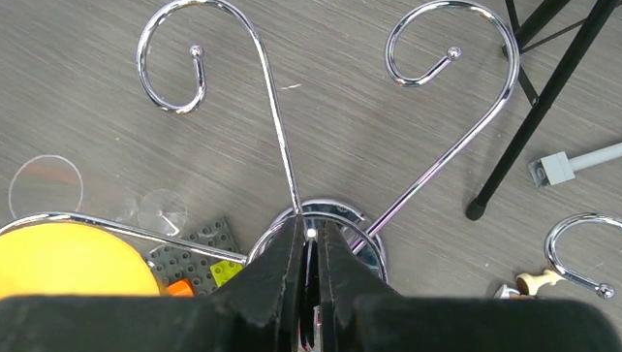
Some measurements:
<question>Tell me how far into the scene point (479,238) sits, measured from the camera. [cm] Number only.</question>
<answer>47.8</answer>
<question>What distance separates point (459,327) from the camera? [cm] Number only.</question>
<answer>3.3</answer>
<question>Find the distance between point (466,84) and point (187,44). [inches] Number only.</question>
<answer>13.8</answer>
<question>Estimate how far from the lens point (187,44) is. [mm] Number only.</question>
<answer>529</answer>
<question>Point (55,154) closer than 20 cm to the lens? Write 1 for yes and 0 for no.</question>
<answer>0</answer>
